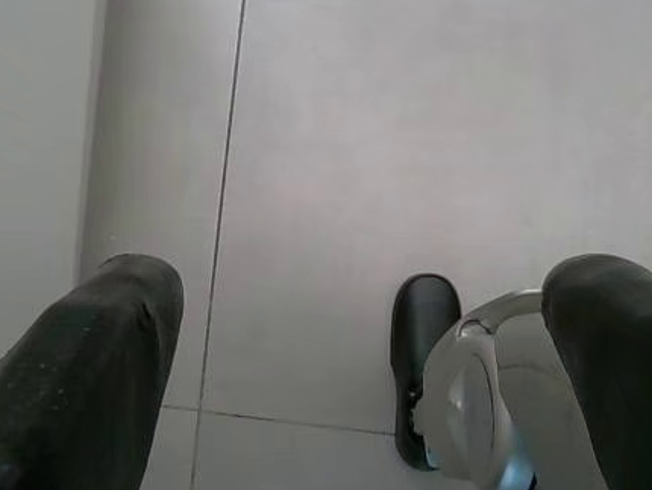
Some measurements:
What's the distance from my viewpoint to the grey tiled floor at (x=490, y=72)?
62.5 centimetres
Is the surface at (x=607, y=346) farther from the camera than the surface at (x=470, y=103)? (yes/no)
No
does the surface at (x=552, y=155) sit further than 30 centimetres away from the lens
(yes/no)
Yes
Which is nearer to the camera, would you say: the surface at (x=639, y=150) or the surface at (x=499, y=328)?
The surface at (x=499, y=328)
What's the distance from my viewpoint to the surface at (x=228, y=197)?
64.0 centimetres
